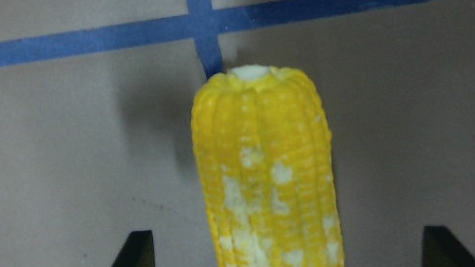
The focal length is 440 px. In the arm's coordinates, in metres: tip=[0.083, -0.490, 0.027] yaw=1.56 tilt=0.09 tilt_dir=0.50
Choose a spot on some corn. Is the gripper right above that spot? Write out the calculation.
Corn: at (261, 134)
Going straight down, the gripper lands at: (284, 239)
Error right in the image ≈ -0.008 m
Error up in the image ≈ 0.045 m
Image right, in the arm's axes = (cos(yaw), sin(yaw)) = (cos(1.56), sin(1.56)) = (0.011, 1.000)
Image up, in the arm's axes = (-sin(yaw), cos(yaw)) = (-1.000, 0.011)
Move = error right · image right + error up · image up = -0.008 · (0.011, 1.000) + 0.045 · (-1.000, 0.011) = (-0.045, -0.008) m
Target = tip + move = (0.083, -0.490) + (-0.045, -0.008) = (0.038, -0.498) m
Length of the move = √((-0.045)² + (-0.008)²) = 0.046 m
Lined up (within 0.02 m)? 0.046 ≥ 0.02, so no
